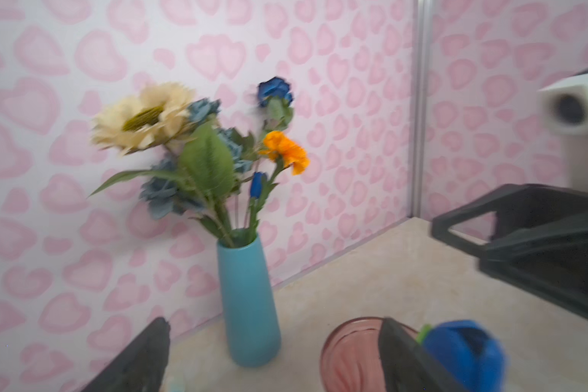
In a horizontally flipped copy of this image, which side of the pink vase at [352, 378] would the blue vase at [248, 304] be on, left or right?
right
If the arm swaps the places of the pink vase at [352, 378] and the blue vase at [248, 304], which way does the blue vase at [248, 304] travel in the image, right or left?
right
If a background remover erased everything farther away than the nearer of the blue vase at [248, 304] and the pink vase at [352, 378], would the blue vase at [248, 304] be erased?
yes
